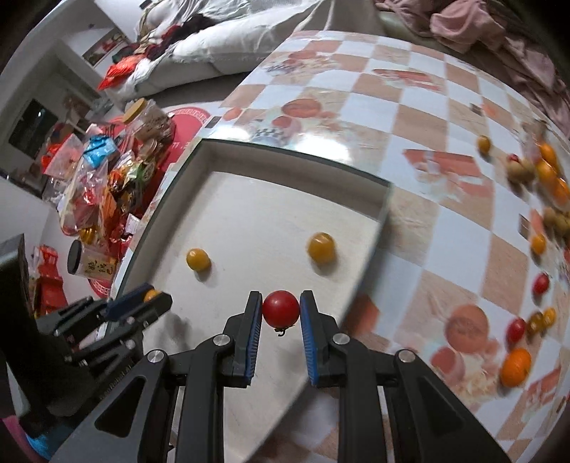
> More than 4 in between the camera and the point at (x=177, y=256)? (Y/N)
Y
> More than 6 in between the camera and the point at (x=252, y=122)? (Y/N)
Y
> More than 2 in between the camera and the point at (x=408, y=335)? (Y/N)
Y
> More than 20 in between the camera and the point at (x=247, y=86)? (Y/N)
N
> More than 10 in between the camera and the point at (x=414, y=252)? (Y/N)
N
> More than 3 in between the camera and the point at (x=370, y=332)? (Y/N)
Y
